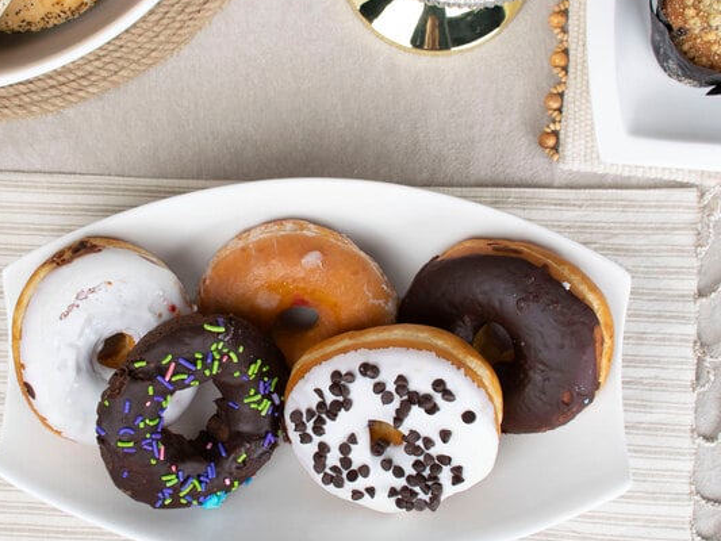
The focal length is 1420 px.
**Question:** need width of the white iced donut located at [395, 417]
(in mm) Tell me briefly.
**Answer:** 95 millimeters

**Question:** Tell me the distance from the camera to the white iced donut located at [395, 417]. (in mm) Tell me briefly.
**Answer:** Roughly 623 millimeters.

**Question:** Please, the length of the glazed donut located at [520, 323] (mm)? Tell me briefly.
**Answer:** Roughly 92 millimeters at its longest.

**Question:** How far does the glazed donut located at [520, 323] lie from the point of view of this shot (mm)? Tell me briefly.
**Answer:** The depth is 630 millimeters.

